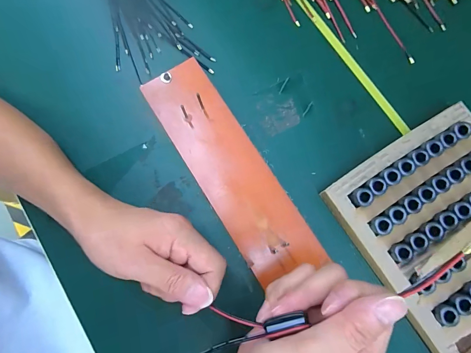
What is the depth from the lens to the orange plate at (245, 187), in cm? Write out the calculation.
Edges: (163, 72), (295, 268)
True span across the view ≈ 25.0 cm
Apparent span = sqrt((295 - 163)^2 + (268 - 72)^2) = 236 px
Focal length ≈ 310 px
Depth = focal length * true span / apparent span = 310 * 25.0 / 236 = 32.8 cm
